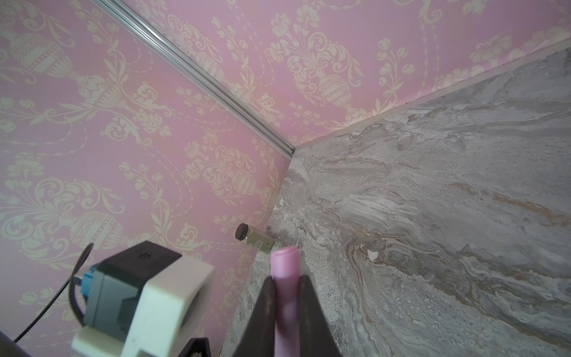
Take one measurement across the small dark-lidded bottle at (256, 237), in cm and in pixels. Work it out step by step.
Physical size ~ 11.4 cm
Opposite edges: (237, 228), (272, 246)
Size in the image = sqrt((272 - 237)**2 + (246 - 228)**2) = 39 px
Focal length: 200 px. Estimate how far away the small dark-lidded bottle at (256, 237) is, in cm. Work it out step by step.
Distance = focal length * physical size / size in the image = 200 * 11.4 / 39 = 58.5 cm
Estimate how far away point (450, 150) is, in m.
0.338
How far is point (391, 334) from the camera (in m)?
0.277
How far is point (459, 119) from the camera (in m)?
0.354
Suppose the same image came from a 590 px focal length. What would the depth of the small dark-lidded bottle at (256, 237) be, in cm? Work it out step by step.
Distance = focal length * physical size / size in the image = 590 * 11.4 / 39 = 172.5 cm
